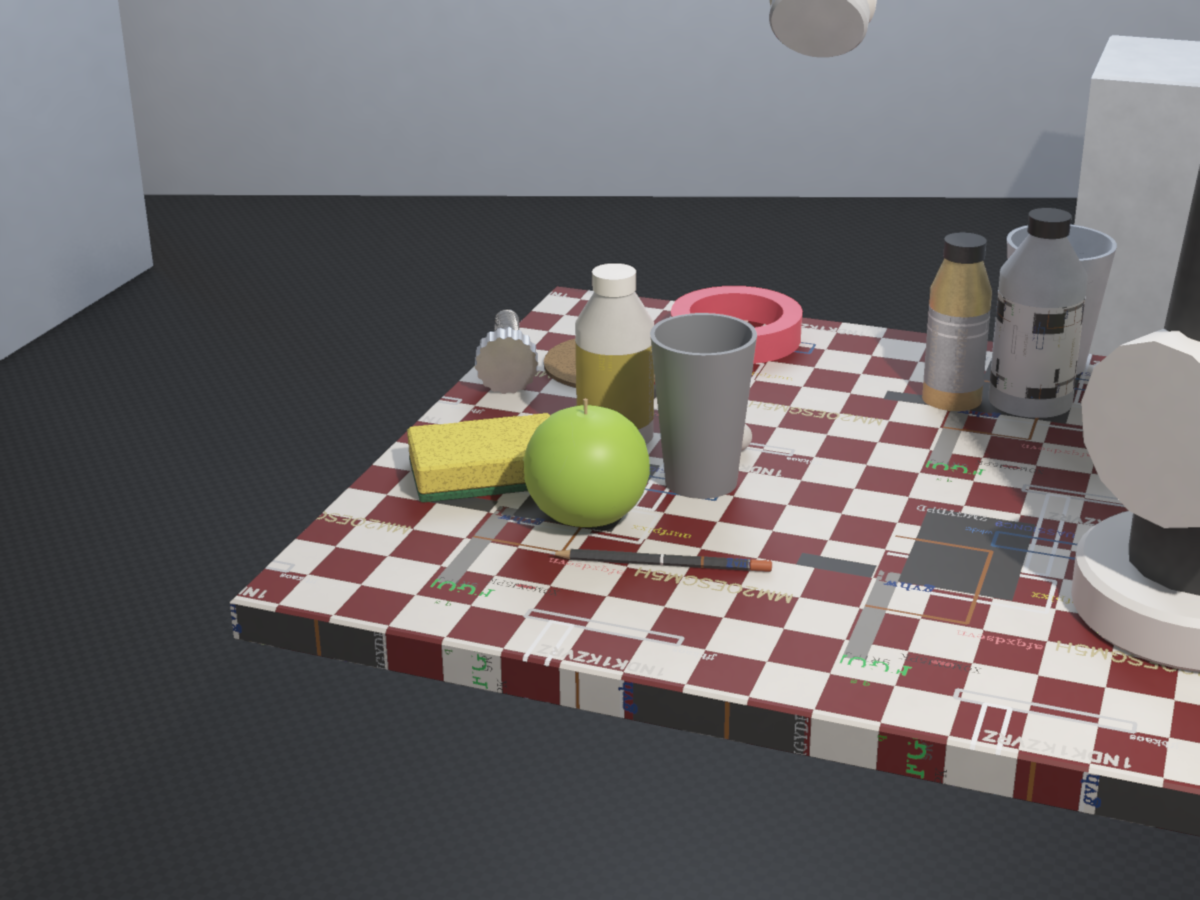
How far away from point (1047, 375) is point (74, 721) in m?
1.342

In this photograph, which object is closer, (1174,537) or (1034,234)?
(1174,537)

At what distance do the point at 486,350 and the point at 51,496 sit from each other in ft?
4.989

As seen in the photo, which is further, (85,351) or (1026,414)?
(85,351)

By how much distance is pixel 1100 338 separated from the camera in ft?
8.914

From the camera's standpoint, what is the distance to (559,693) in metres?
1.047

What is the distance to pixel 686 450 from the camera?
119.8 centimetres

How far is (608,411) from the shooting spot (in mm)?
1169

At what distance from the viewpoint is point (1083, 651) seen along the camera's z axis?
1.045 metres

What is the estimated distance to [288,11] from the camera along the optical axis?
372.4cm

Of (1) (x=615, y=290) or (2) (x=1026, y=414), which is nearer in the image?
(1) (x=615, y=290)

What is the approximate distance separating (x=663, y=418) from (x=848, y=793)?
948 mm

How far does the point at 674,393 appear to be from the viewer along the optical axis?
118.0cm

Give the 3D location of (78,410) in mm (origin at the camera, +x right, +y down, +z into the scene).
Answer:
(-857, -65, 2942)

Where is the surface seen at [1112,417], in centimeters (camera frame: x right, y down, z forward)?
(29.0, -1.8, 101.4)

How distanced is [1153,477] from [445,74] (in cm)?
295.2

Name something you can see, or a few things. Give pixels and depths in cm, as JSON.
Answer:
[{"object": "bolt", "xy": [506, 356], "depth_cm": 135.5}, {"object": "bottle", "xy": [616, 349], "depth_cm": 124.4}]

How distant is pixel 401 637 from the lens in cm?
107.1
